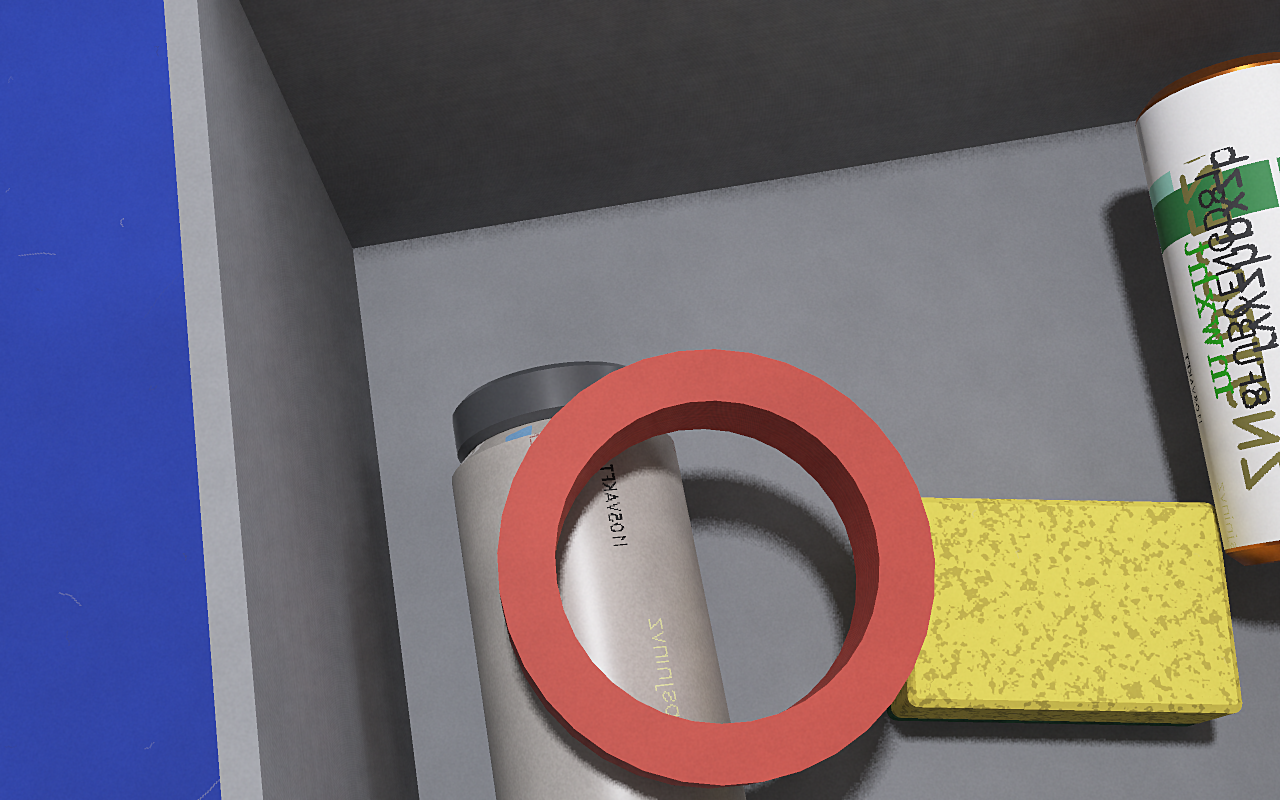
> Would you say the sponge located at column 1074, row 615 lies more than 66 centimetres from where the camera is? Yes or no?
No
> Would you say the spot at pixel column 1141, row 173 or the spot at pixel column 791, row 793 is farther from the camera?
The spot at pixel column 1141, row 173
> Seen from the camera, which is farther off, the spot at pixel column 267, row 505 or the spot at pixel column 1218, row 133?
The spot at pixel column 1218, row 133
